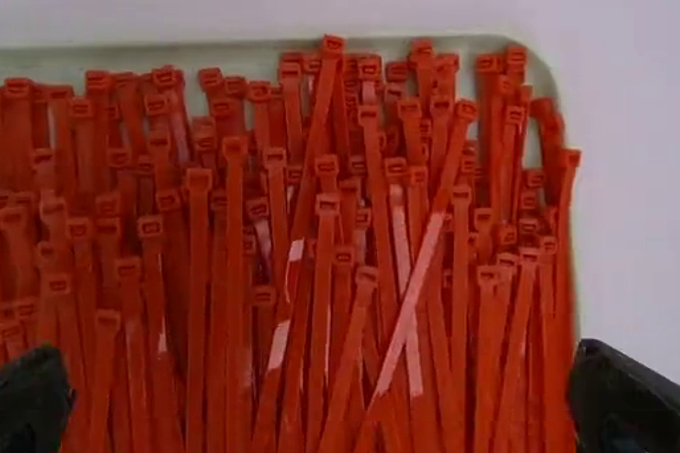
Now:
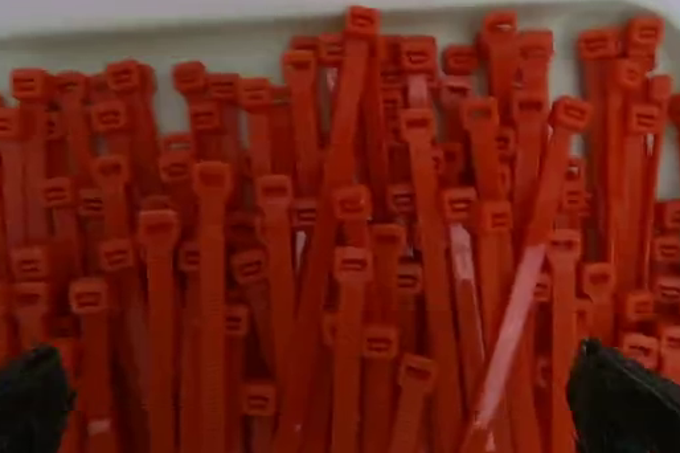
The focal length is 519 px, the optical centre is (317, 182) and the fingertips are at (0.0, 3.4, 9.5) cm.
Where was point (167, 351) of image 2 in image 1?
[203, 264]
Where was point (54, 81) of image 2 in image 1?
[115, 79]
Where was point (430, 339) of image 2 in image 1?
[375, 256]
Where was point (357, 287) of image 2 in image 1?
[329, 220]
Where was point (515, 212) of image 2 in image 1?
[431, 174]
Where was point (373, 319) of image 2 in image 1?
[340, 241]
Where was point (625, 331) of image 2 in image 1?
[498, 252]
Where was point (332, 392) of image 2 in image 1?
[313, 290]
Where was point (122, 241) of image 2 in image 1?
[170, 190]
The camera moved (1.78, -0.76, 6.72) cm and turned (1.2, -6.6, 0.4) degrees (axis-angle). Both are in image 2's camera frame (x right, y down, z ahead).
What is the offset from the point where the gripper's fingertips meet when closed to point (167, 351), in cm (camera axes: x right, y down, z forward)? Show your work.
Same point in image 1: (203, 264)
Lens distortion: small
Without the rotation = (203, 264) rotated by (-1.2, 6.6, -0.4) degrees = (265, 274)
Disparity in x = 265 - 167 = 98 px
Pixels from centre = 265 - 317 = -52 px
Depth = (focal length * move right - pixels from centre * move ahead) / disparity = (519 * 1.78 - (-52) * 6.72) / 98 = (923.82 - (-349.44)) / 98 = 1273.26 / 98 = 13.0 cm
Right of the camera = (x - centre x) * depth / focal length = (167 - 317) * 13.0 / 519 = -3.8 cm
Down from the camera = (y - centre y) * depth / focal length = (351 - 182) * 13.0 / 519 = 4.2 cm
Offset = (right, down, depth) - fingertips = (-3.8, 4.2, 13.0) - (0.0, 3.4, 9.5) = (-3.8, 0.8, 3.5) cm
Would closing now pinch that exact spot? no
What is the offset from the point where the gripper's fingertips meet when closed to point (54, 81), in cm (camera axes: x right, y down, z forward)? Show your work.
Same point in image 1: (115, 79)
Lens distortion: small
Without the rotation = (115, 79) rotated by (-1.2, 6.6, -0.4) degrees = (181, 95)
Disparity in x = 181 - 54 = 127 px
Pixels from centre = 181 - 317 = -136 px
Depth = (focal length * move right - pixels from centre * move ahead) / disparity = (519 * 1.78 - (-136) * 6.72) / 127 = (923.82 - (-913.92)) / 127 = 1837.74 / 127 = 14.5 cm
Right of the camera = (x - centre x) * depth / focal length = (54 - 317) * 14.5 / 519 = -7.3 cm
Down from the camera = (y - centre y) * depth / focal length = (81 - 182) * 14.5 / 519 = -2.8 cm
Offset = (right, down, depth) - fingertips = (-7.3, -2.8, 14.5) - (0.0, 3.4, 9.5) = (-7.3, -6.2, 5.0) cm
Would closing now pinch that exact spot? no
